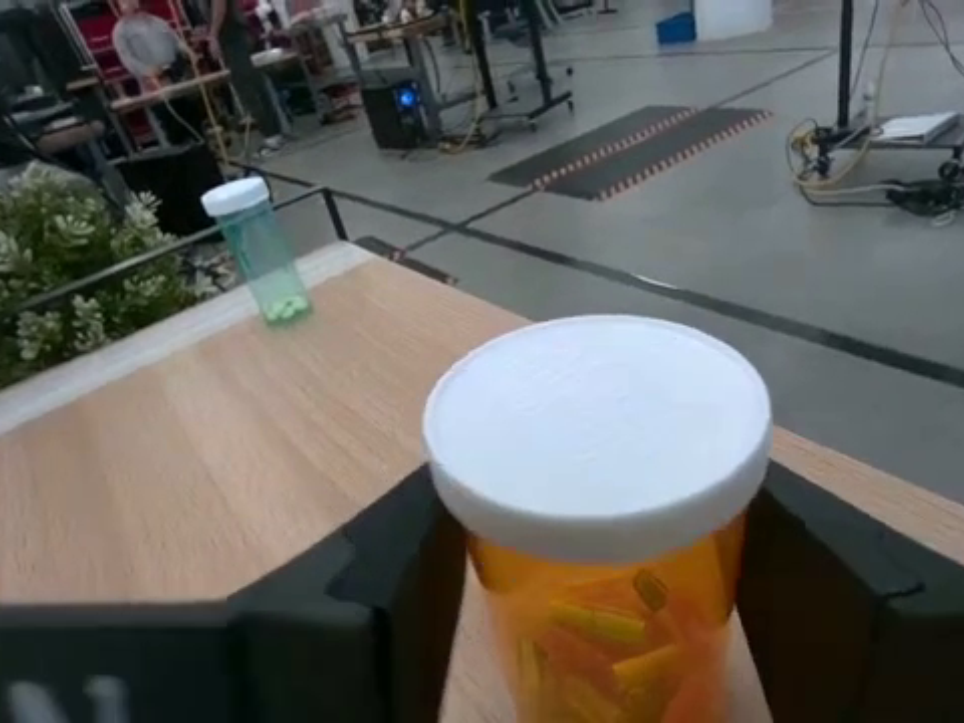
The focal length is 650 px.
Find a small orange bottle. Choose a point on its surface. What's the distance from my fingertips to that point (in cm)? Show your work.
Where the fingertips would meet: at (591, 483), depth ≈ 10.9 cm
Small orange bottle: at (599, 418), depth ≈ 8.1 cm
Forward = object depth − fingertip depth = 8.1 − 10.9 = -2.8 cm
Right of the fingertips ≈ -0.2 cm
Down from the fingertips ≈ -1.3 cm
Distance = √(forward² + right² + down²) = √((-2.8)² + (-0.2)² + (-1.3)²) = 3.1 cm
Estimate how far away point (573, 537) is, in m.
0.071
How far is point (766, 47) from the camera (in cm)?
360.0
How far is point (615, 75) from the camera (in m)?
3.660
